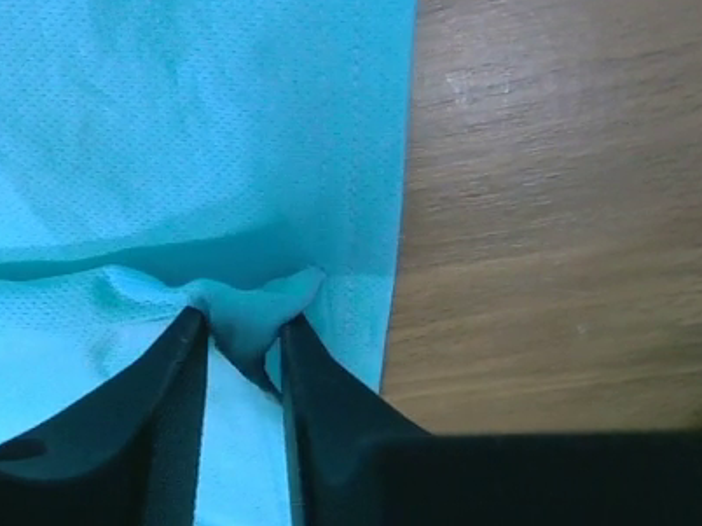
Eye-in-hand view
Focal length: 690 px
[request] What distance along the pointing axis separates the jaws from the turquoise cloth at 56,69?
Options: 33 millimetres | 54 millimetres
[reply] 33 millimetres
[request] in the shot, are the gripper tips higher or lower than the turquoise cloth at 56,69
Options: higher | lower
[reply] lower
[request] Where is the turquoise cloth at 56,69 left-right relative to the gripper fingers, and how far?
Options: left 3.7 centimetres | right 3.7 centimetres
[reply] left 3.7 centimetres
